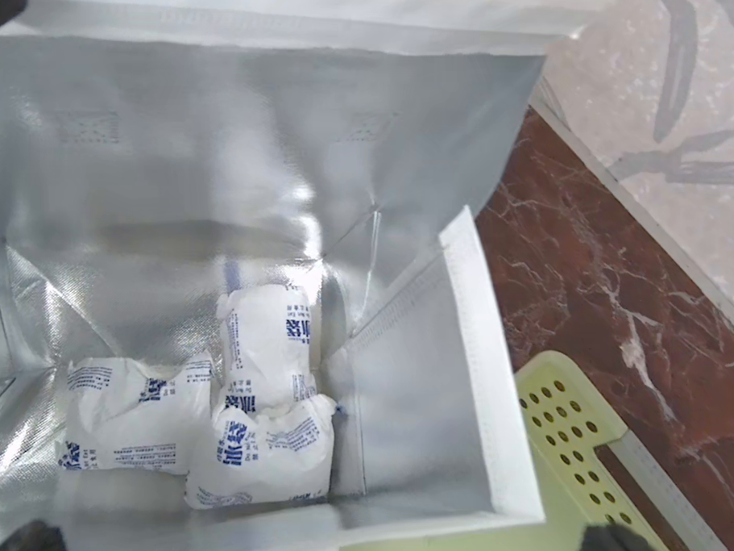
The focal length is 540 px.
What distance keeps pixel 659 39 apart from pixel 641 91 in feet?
0.154

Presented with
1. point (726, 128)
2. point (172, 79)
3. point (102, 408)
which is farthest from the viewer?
point (726, 128)

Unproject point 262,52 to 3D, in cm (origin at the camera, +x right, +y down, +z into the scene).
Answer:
(-3.4, -6.7, 16.7)

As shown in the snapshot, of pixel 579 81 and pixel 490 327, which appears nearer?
pixel 490 327

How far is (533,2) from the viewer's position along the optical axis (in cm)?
17.5

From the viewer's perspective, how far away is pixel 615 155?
1.857 feet

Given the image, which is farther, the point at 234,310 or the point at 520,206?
the point at 520,206

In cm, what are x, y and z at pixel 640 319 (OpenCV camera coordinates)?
(23.6, 3.3, 49.9)

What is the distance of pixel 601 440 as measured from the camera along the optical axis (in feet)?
1.229

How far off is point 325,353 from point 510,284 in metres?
0.183

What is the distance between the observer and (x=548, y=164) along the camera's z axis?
541 millimetres

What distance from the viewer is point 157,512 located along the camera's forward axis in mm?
342

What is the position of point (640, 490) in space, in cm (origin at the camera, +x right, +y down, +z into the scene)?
(17.4, 12.6, 37.5)

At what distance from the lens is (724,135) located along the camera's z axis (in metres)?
0.483

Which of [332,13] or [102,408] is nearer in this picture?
[332,13]

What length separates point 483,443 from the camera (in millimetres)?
186

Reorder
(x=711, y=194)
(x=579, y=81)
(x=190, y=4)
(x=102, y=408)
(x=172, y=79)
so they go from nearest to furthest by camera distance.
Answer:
(x=190, y=4) → (x=172, y=79) → (x=102, y=408) → (x=711, y=194) → (x=579, y=81)

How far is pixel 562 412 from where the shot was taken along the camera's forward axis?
39.4 cm

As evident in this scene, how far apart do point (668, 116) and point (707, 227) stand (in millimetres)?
104

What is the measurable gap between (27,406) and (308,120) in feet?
0.885

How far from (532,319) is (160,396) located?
0.303 metres

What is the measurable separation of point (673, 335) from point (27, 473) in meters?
0.511

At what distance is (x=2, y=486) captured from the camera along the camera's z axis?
329mm
